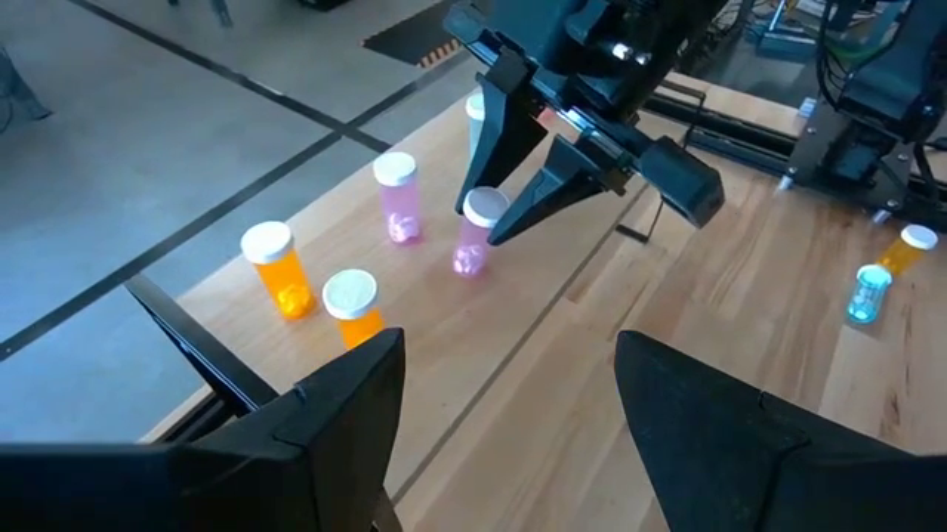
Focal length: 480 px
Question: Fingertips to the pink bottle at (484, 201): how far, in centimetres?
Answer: about 19.0 cm

